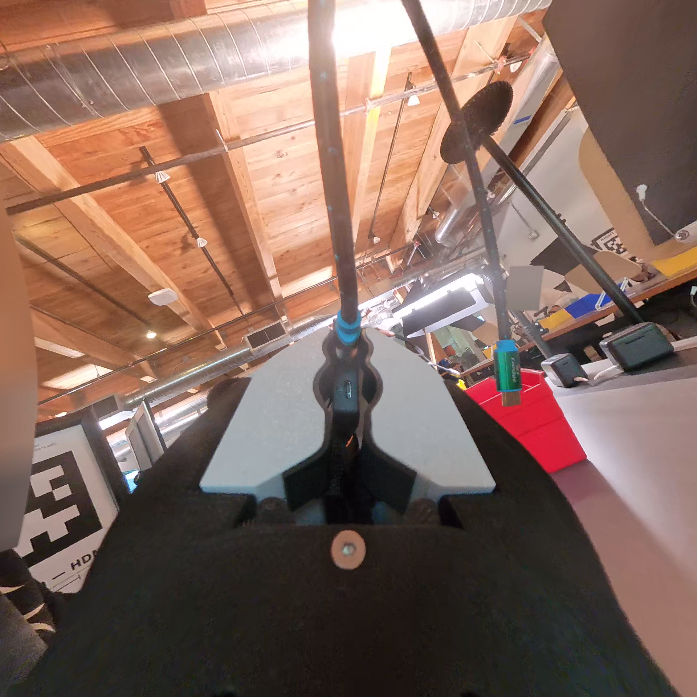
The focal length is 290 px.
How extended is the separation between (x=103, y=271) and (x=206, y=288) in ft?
4.012

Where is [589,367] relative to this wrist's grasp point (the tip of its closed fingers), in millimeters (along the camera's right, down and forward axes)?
(548, 51, 519)

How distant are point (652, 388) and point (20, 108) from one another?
88.27 inches

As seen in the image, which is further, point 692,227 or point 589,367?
point 589,367

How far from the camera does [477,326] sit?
9.101ft

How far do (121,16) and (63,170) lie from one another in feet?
3.480

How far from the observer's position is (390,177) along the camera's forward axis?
13.182ft

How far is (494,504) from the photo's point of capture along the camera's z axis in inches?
2.40

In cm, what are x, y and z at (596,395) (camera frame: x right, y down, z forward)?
(40.6, 7.8, 47.9)

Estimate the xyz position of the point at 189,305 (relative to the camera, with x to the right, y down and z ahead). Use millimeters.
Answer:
(-2194, -588, 4031)

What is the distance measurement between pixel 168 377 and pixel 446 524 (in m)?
5.496

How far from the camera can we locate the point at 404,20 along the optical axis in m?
1.645

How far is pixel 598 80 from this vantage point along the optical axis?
42.2 centimetres

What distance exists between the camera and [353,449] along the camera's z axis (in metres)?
0.123

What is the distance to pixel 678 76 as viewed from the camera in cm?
33.9

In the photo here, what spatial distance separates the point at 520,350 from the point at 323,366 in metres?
2.634

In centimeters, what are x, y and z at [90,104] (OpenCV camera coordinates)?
(-116.0, -109.8, 131.7)

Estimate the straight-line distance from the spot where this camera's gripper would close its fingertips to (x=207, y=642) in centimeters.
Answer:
11.7

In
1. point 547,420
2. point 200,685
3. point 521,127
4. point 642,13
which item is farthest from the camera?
point 521,127

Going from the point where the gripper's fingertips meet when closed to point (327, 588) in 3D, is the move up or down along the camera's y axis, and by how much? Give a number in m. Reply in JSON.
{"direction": "down", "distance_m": 0.045}

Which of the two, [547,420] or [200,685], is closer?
[200,685]

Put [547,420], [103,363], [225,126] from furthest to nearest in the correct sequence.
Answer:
[103,363], [225,126], [547,420]

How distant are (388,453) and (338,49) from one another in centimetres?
226.6

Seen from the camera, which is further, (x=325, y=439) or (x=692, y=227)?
(x=692, y=227)

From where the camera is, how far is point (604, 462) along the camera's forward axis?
0.978 feet

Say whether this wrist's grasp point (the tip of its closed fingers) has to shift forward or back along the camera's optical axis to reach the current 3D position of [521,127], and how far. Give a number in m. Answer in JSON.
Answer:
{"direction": "forward", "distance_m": 2.912}

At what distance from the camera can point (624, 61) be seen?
1.270 feet
